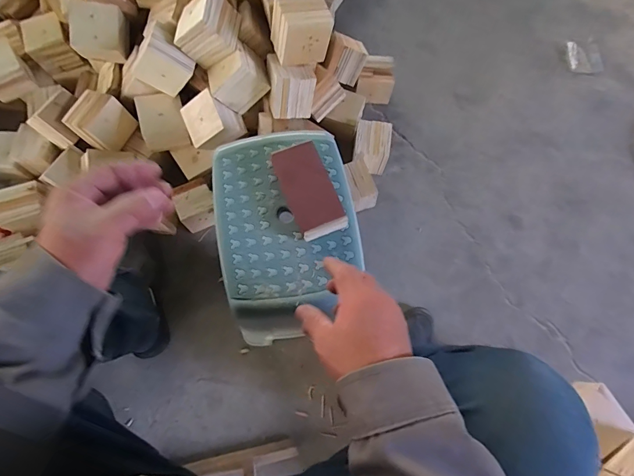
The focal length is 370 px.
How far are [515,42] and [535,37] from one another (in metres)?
0.07

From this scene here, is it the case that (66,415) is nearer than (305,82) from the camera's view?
Yes

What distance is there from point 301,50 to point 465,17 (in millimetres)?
715

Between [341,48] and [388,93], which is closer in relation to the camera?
[341,48]

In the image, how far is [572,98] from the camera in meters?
1.04

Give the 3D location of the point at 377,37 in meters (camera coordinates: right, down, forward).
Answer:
(0.180, -0.592, 1.103)

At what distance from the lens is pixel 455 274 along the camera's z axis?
0.88 meters

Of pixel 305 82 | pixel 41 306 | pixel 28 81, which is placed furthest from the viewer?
pixel 28 81

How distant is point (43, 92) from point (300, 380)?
3.144 ft

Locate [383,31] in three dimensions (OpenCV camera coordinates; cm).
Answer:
(19.9, -61.7, 111.7)

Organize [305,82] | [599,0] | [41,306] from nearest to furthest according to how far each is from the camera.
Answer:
[41,306]
[305,82]
[599,0]

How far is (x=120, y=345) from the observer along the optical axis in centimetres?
66.0

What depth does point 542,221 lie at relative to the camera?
92.6cm

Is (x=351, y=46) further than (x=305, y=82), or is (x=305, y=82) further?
(x=351, y=46)

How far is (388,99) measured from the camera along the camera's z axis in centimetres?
100.9

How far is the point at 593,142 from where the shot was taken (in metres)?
1.00

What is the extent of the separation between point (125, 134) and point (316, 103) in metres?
0.46

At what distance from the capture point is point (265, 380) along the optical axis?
810 mm

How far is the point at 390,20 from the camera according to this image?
3.749 feet

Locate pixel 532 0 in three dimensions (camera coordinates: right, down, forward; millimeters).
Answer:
(684, -753, 1186)

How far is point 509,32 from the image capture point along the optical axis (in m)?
1.13

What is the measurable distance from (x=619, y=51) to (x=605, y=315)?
31.99 inches

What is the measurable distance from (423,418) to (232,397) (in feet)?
1.96
